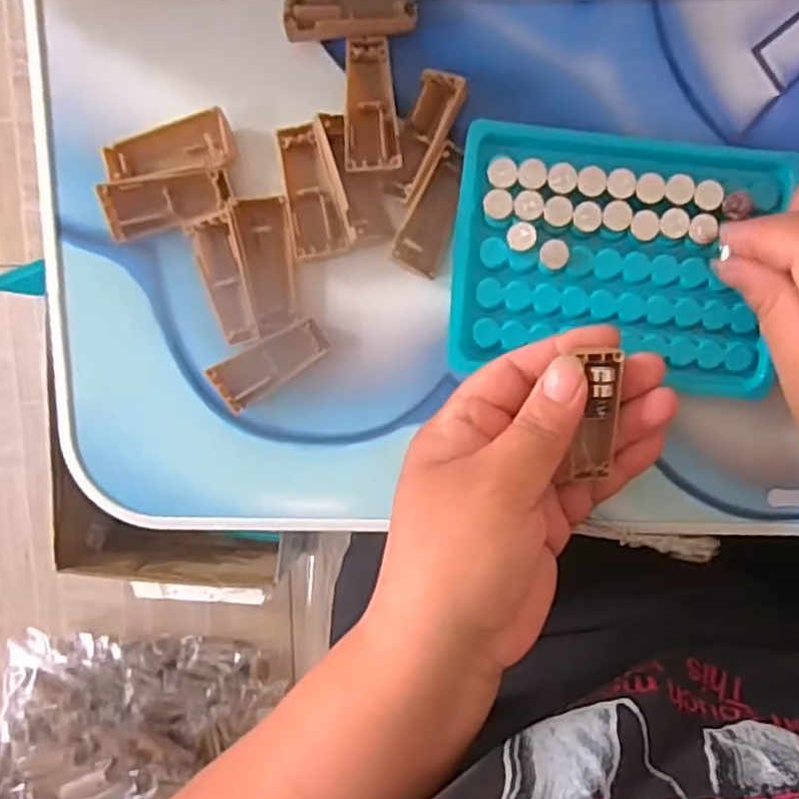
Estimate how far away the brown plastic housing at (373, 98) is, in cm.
27.6
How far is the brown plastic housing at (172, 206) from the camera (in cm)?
28.2
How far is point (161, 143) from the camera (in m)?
0.28
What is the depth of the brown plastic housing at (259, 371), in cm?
29.3
